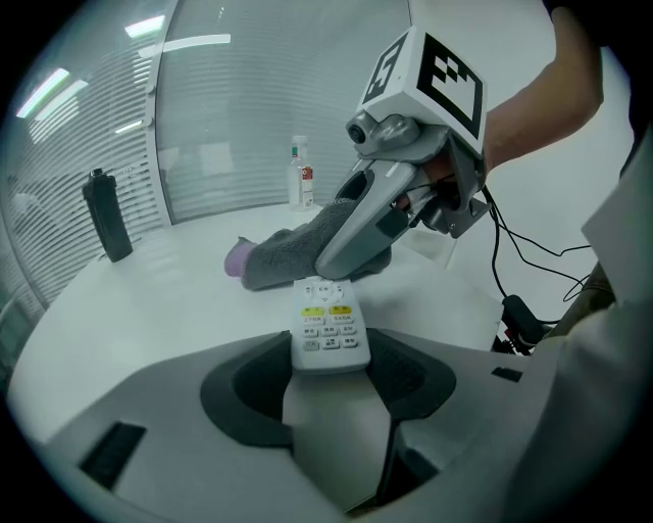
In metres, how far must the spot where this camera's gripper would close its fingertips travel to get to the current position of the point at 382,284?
0.083

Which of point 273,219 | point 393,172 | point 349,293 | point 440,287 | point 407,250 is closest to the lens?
point 393,172

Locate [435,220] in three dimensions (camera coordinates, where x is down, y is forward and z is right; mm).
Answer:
(-35, 112, 91)

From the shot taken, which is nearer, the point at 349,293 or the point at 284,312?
the point at 349,293

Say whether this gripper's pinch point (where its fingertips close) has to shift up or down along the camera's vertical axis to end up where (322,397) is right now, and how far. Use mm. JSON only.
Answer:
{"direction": "down", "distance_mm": 29}

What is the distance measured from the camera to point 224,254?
0.217 meters

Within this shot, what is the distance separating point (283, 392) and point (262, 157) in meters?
0.590

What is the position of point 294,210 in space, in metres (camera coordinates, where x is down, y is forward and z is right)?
(-0.150, 0.437, -0.096)

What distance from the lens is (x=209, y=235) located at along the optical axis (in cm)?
28.6

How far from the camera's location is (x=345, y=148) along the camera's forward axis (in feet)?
1.806

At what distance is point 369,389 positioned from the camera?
0.078 m

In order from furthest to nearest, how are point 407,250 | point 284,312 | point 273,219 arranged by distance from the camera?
point 273,219 > point 407,250 > point 284,312

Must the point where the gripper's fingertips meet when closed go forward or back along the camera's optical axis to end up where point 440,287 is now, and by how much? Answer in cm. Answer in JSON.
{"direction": "forward", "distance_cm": 5.0}

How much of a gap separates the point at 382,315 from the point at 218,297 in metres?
0.164

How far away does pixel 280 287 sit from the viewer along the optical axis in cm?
15.9

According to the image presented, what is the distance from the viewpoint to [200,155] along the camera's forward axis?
333 mm

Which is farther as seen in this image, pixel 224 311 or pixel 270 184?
pixel 270 184

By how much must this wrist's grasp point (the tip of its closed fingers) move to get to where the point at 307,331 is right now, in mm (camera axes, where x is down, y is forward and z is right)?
(-10, -20, -20)

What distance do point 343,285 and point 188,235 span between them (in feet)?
1.283

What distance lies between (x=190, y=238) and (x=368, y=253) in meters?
0.374

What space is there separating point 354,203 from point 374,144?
2.03 inches

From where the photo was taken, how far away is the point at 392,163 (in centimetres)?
8.6

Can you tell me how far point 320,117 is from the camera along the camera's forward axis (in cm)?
44.2

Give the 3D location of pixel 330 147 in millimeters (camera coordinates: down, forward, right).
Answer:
(-446, 522, 12)

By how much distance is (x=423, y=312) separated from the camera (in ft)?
0.428

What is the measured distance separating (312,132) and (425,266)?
57.7 cm

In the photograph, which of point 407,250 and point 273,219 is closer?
point 407,250
